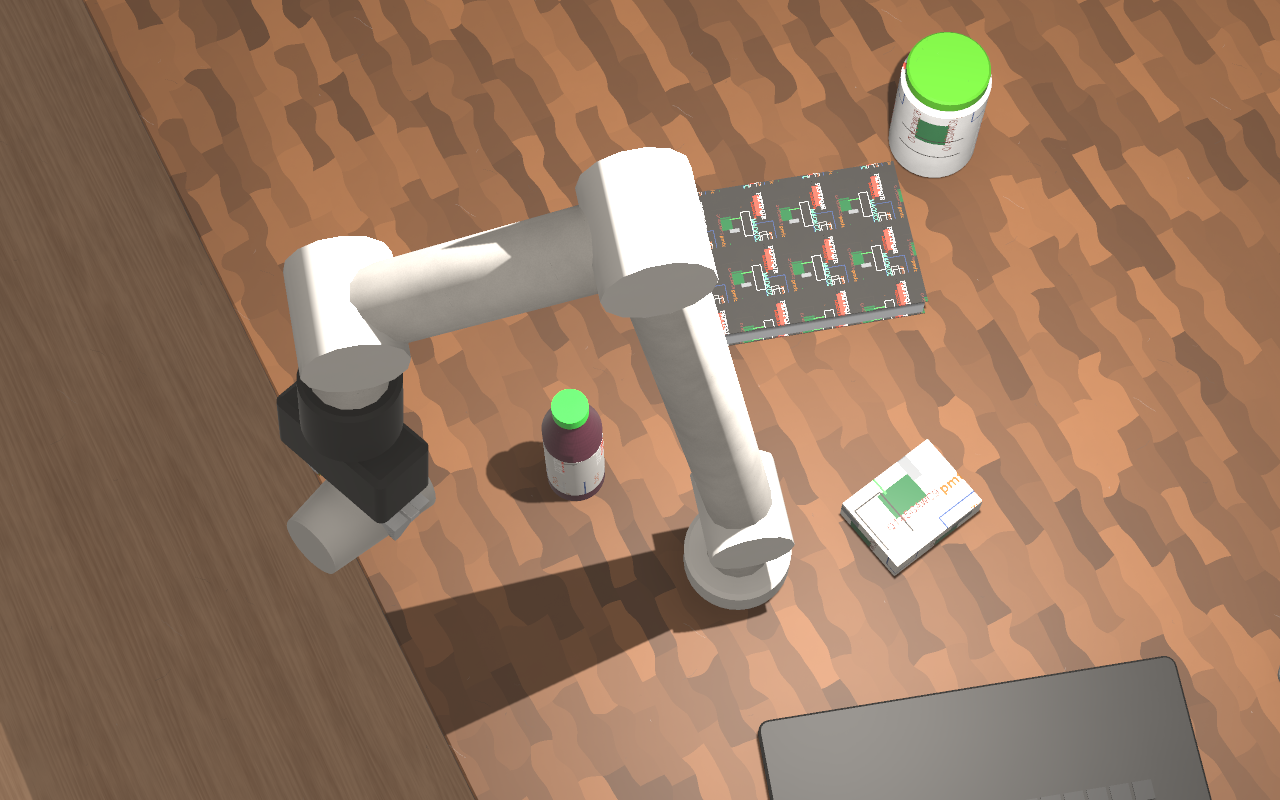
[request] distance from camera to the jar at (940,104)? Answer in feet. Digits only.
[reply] 6.3
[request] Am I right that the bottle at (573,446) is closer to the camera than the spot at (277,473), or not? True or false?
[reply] true
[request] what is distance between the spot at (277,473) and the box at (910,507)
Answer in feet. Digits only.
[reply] 4.1
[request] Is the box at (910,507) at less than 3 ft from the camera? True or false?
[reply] false
